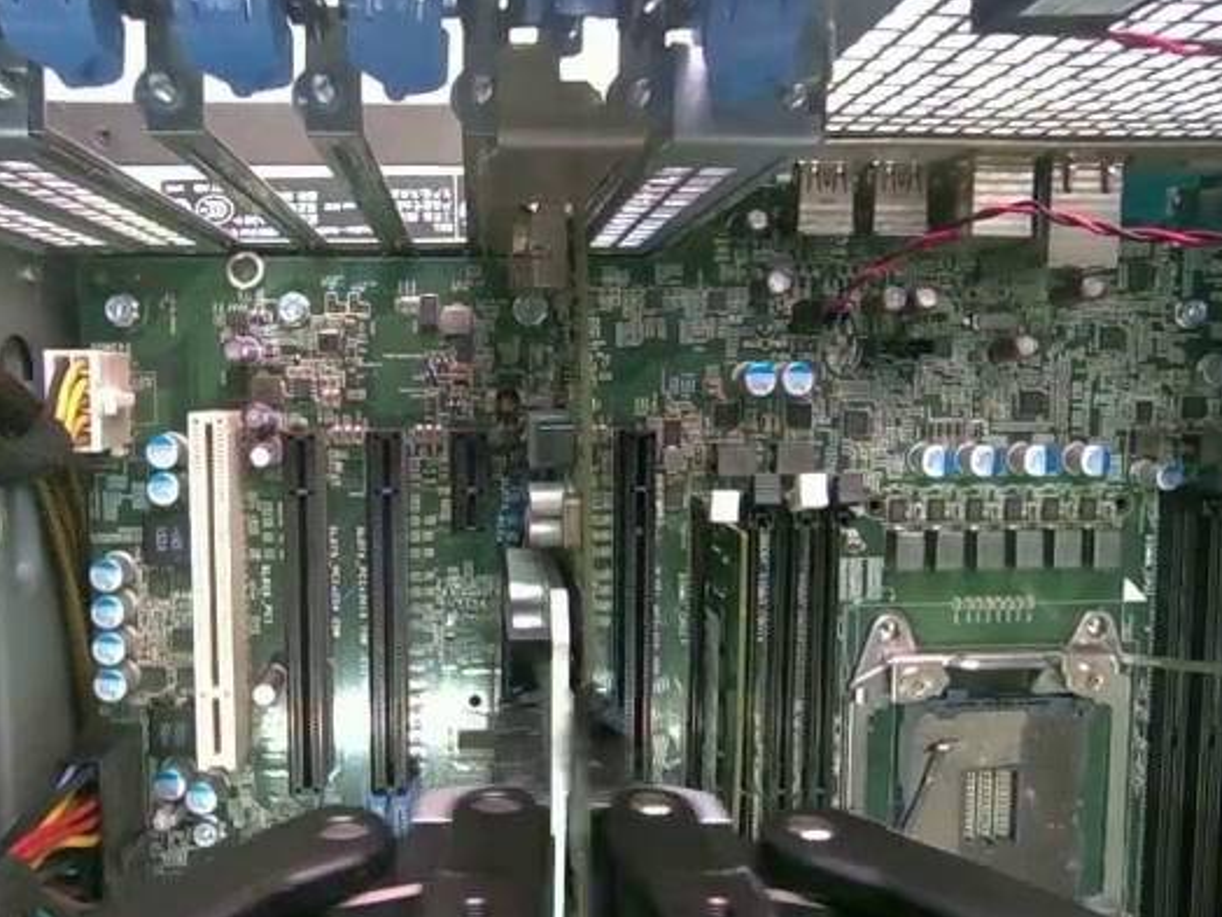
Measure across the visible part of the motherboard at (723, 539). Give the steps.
Real size ~ 27.7 cm
Edges: (94, 510), (1178, 560)
Apparent size = sqrt((1178 - 94)**2 + (560 - 510)**2) = 1085 px
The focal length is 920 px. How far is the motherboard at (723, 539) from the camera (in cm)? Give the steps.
Depth = focal length * real size / apparent size = 920 * 27.7 / 1085 = 23.5 cm
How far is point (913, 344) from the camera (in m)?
0.22
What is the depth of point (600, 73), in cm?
11.8
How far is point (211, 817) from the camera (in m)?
0.23
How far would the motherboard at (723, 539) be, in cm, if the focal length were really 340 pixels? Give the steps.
Depth = focal length * real size / apparent size = 340 * 27.7 / 1085 = 8.7 cm
